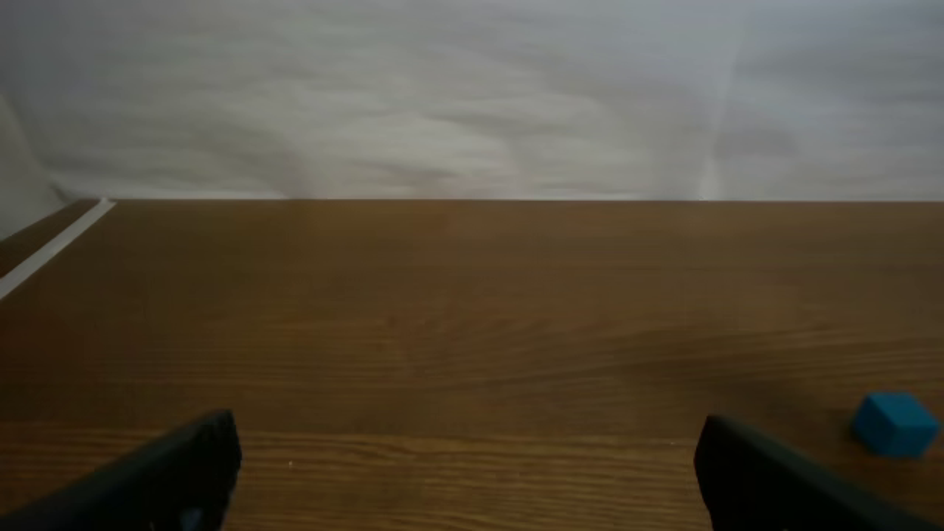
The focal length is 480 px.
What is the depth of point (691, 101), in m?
0.559
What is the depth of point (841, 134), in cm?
56.9
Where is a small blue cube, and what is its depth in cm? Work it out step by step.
Position in the image: (896, 427)
Opposite edges: (896, 393), (896, 456)
Apparent size = 456 - 393 = 63 px
True size ≈ 3.7 cm
Depth = focal length · true size / apparent size = 480 · 3.7 / 63 = 28.2 cm
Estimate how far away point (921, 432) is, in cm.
27.7
